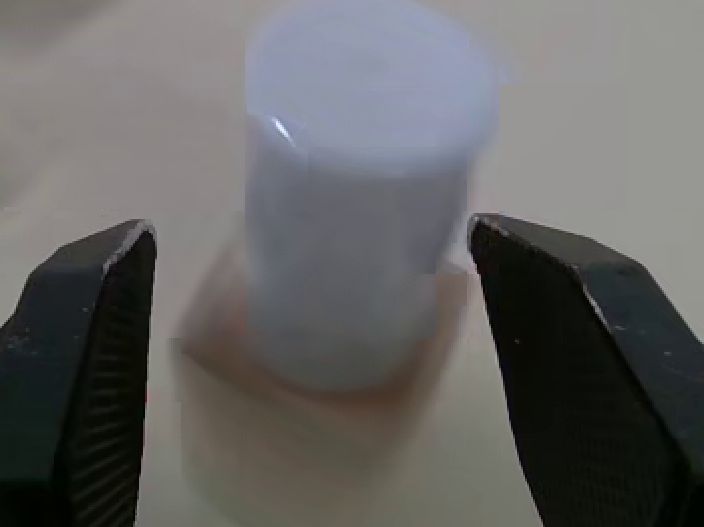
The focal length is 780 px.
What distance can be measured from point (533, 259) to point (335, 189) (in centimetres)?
2.2

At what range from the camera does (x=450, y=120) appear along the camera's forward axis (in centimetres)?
8.4

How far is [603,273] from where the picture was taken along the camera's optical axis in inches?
3.03

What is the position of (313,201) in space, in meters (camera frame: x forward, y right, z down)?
(0.085, -0.004, -0.007)

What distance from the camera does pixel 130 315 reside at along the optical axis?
0.082m

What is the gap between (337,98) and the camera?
0.269 ft

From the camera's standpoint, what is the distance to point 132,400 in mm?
81

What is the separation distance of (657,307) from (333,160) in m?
0.033

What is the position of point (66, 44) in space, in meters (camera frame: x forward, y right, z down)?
(0.229, -0.088, -0.068)

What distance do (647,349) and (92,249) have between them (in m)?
0.054

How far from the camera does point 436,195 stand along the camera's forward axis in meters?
0.088

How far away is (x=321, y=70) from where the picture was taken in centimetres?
8.3

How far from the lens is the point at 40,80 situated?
0.219 m

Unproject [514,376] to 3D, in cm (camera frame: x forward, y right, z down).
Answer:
(9.3, 1.8, 1.3)

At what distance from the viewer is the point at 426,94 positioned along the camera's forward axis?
0.278 feet

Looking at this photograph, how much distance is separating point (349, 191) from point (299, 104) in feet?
0.035

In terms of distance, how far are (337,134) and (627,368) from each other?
0.113 ft
